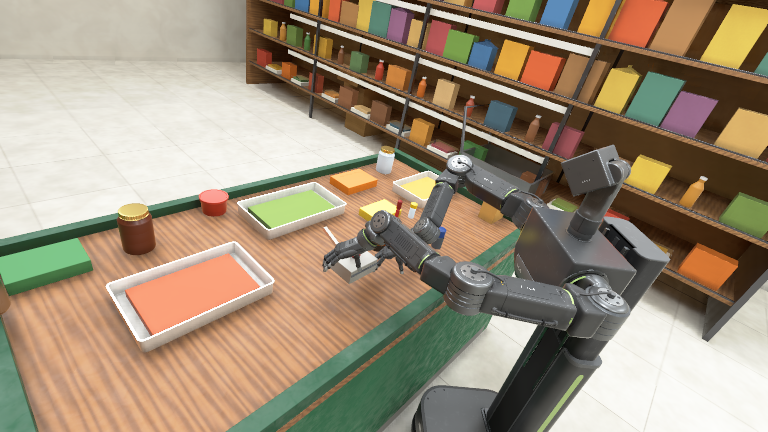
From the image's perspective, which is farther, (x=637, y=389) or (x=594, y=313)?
(x=637, y=389)

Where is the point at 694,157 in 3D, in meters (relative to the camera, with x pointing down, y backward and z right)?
(-0.487, -3.101, 2.586)

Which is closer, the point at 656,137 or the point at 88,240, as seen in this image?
the point at 88,240

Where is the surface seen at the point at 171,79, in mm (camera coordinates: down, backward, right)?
(-1968, -5368, -3064)

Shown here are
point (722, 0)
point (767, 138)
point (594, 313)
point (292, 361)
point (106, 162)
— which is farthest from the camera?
point (106, 162)

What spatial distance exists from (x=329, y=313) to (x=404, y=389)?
24.95 inches

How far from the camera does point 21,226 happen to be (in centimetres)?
234.7

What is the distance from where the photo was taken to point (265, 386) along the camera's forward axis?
3.241 ft

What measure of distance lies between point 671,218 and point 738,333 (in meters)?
1.006

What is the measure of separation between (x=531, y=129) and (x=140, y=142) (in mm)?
3640

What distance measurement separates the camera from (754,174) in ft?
9.474

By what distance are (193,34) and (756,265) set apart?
7.596m

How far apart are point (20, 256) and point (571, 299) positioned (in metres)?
1.552

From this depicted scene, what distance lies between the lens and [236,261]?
53.65 inches

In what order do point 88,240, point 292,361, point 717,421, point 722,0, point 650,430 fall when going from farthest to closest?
1. point 722,0
2. point 717,421
3. point 650,430
4. point 88,240
5. point 292,361

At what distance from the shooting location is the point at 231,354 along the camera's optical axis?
1.047 meters

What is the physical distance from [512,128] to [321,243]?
105.55 inches

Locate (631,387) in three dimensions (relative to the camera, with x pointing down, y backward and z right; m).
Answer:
(1.017, -2.208, 1.468)

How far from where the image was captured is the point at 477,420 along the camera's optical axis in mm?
1572

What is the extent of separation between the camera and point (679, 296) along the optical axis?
314.4 centimetres

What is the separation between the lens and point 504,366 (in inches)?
84.88

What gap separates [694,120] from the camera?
2477 millimetres

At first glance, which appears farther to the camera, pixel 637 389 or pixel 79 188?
pixel 79 188
